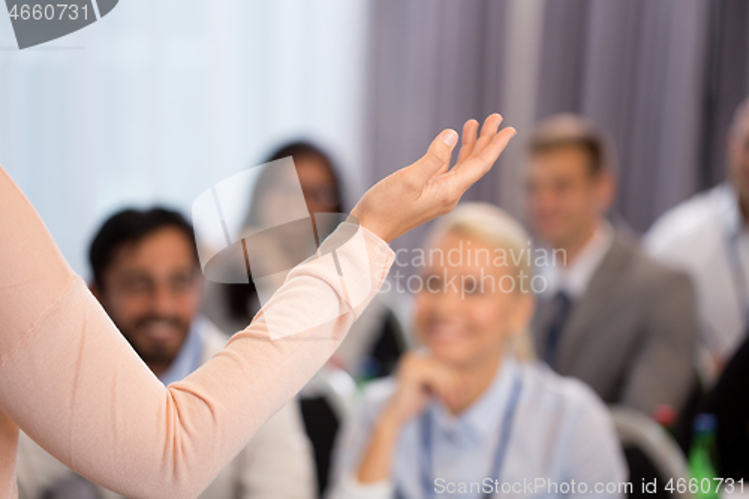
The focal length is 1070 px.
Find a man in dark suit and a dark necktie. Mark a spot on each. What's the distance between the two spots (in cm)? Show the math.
Man in dark suit: pixel (602, 279), depth ≈ 255.1 cm
Dark necktie: pixel (556, 325), depth ≈ 254.5 cm
Gap across the image ≈ 15.6 cm
Depth gap = 255.1 - 254.5 = 0.6 cm
Straight-line distance = √(gap across the image² + depth gap²) = √(15.6² + 0.6²) = 15.6 cm
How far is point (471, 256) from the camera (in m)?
2.037
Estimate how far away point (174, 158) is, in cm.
153.2
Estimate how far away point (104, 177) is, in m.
1.532
